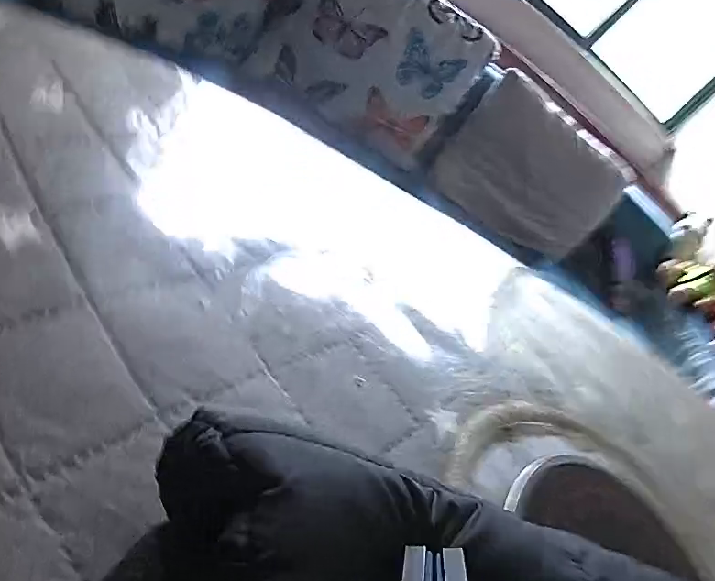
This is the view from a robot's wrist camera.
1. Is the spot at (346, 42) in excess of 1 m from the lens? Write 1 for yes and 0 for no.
1
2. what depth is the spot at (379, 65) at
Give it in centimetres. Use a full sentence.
Along the camera's viewing axis, the spot at (379, 65) is 155.3 cm out.
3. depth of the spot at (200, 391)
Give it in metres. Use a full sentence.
From where the picture was taken, the spot at (200, 391) is about 0.226 m away.
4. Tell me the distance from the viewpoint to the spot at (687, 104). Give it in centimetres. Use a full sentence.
Relative to the camera, the spot at (687, 104) sits at a depth of 283.8 cm.
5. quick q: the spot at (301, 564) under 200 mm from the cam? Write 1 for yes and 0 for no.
1
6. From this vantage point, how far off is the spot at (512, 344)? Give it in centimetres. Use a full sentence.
The spot at (512, 344) has a depth from the camera of 43.5 cm.
